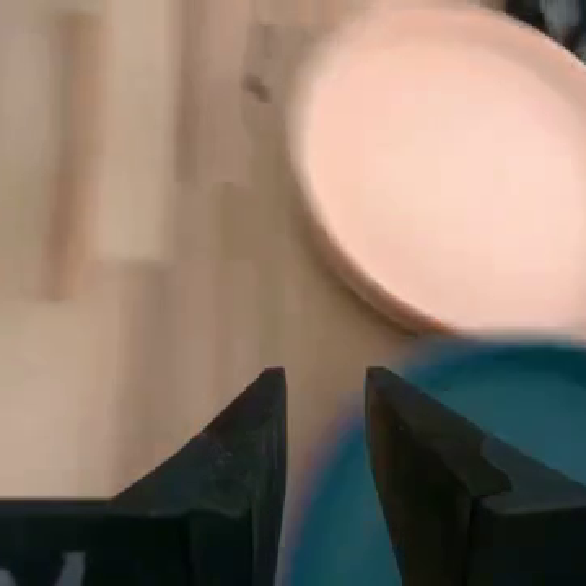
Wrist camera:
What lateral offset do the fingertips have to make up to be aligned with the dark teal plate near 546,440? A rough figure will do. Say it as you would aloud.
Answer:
right: ninety-six millimetres
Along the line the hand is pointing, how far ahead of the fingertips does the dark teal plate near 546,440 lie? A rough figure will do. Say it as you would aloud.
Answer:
eighty-two millimetres
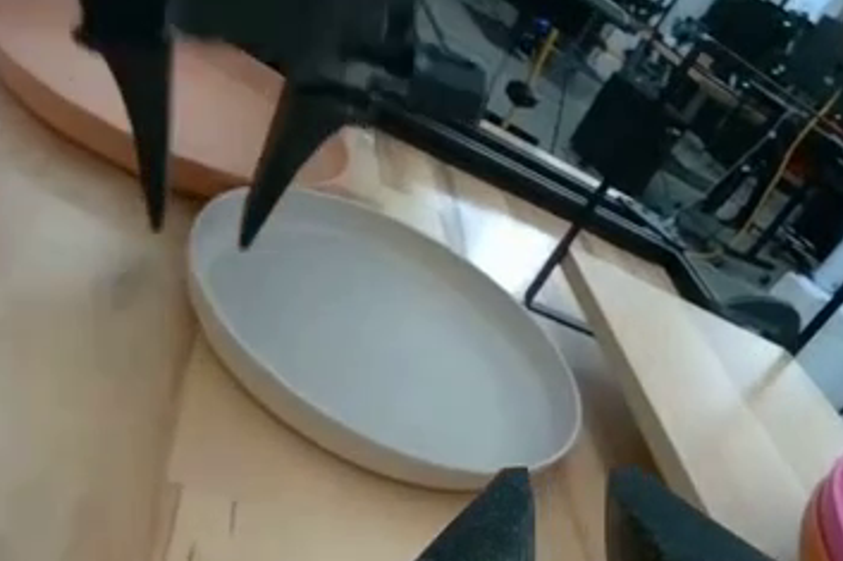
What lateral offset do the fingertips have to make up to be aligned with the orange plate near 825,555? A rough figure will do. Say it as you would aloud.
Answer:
right: eighty-nine millimetres
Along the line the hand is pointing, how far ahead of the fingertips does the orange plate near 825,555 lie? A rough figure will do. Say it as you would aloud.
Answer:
one hundred nine millimetres
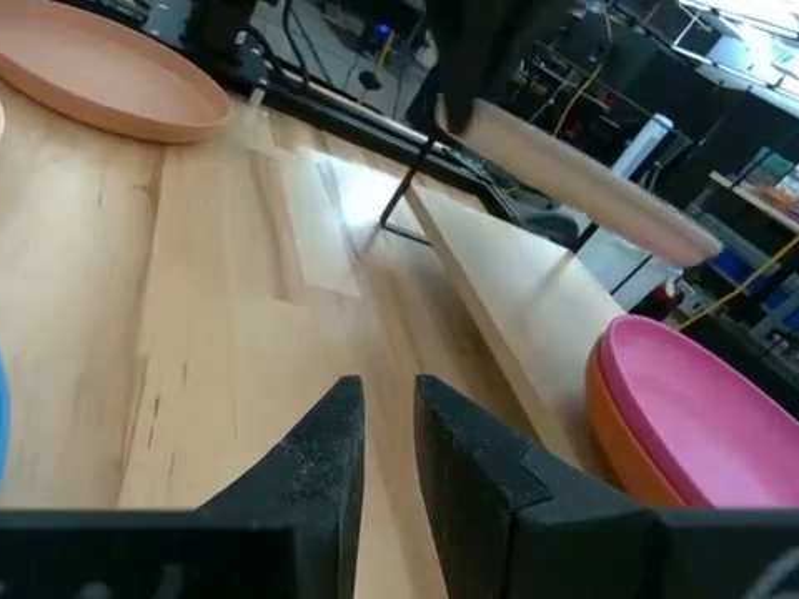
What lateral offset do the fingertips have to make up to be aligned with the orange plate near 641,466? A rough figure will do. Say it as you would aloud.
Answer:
right: one hundred two millimetres
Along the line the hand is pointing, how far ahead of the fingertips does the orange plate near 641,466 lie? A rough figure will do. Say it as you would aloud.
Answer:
seventy-three millimetres
